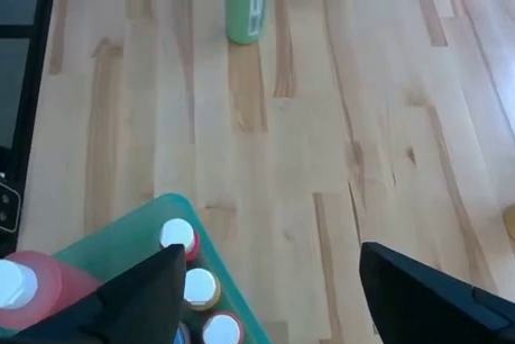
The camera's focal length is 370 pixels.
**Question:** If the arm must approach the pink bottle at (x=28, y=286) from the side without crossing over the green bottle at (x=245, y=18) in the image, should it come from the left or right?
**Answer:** left

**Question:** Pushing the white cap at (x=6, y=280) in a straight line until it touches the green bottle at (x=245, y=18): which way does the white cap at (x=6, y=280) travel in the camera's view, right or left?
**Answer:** right

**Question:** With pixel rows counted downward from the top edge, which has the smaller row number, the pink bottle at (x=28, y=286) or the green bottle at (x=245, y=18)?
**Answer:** the green bottle

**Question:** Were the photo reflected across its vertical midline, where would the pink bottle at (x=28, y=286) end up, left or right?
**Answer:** right

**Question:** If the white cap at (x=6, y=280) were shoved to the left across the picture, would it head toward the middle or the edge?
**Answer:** the edge

